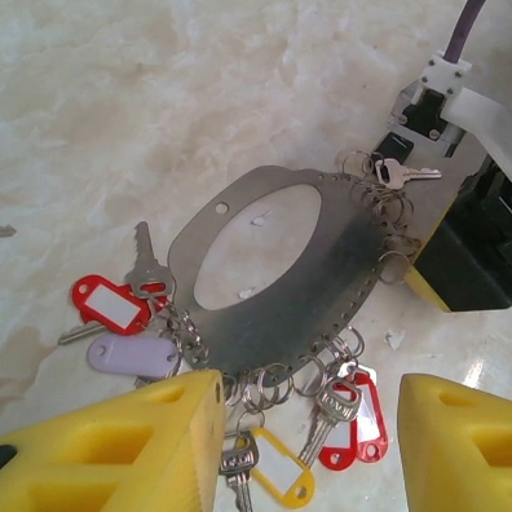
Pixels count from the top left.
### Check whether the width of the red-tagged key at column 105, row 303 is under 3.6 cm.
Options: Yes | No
Yes

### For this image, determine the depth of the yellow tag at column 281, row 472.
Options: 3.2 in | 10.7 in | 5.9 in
10.7 in

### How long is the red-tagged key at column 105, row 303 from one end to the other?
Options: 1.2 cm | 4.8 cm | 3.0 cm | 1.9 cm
4.8 cm

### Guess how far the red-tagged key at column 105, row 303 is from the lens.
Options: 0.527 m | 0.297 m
0.297 m

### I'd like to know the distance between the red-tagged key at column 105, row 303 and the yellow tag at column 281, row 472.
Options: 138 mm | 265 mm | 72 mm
138 mm

